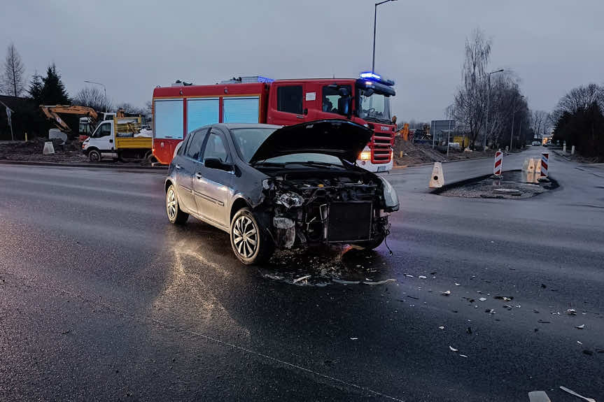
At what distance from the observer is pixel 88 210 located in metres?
9.30

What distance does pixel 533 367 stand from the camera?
3.10 metres

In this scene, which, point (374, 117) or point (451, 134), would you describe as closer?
point (374, 117)

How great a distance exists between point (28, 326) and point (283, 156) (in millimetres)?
3500

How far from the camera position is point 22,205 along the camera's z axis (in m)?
9.77

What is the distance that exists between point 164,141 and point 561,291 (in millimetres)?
15632

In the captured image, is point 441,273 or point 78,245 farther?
point 78,245

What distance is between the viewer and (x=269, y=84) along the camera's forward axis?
50.0 feet

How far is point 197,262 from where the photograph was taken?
5.53 m

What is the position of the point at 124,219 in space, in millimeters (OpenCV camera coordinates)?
(-3236, 345, 8242)

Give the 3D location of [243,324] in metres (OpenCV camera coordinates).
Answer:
(-0.49, 1.02, 3.72)

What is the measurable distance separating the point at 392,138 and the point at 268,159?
10268 millimetres

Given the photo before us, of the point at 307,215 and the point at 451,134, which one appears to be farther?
the point at 451,134

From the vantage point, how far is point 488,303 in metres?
4.31

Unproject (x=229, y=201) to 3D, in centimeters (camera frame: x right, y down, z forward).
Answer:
(-92, 1, 571)

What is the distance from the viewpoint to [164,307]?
13.4 feet

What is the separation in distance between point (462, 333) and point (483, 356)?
38 cm

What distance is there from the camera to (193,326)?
12.0 feet

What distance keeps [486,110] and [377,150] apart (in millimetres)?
48150

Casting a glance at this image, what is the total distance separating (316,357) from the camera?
3188 millimetres

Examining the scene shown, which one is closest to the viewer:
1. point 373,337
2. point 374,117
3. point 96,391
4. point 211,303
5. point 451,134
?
point 96,391

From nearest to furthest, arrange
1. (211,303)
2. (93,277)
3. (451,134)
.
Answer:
(211,303) < (93,277) < (451,134)

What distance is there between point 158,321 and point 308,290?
58.6 inches
